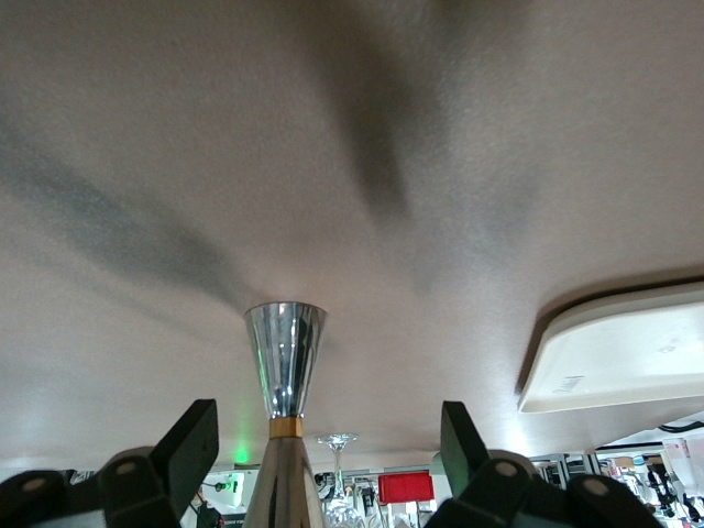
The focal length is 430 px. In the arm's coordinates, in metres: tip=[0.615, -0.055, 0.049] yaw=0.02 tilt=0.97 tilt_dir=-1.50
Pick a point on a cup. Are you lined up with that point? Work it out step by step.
Cup: pixel (285, 358)
Spot straight below the gripper: (322, 300)
Gap right in the image ≈ -0.018 m
Gap up in the image ≈ -0.016 m
Image right, in the arm's axes = (cos(yaw), sin(yaw)) = (cos(0.02), sin(0.02)) = (1.000, 0.020)
Image up, in the arm's axes = (-sin(yaw), cos(yaw)) = (-0.020, 1.000)
Move = gap right × image right + gap up × image up = -0.018 × (1.000, 0.020) + (-0.016) × (-0.020, 1.000) = (-0.018, -0.016) m
New position = tip + move = (0.615, -0.055) + (-0.018, -0.016) = (0.597, -0.071) m
Distance to move = √((-0.018)² + (-0.016)²) = 0.024 m
Lined up (within 0.02 m)? 0.024 ≥ 0.02, so no
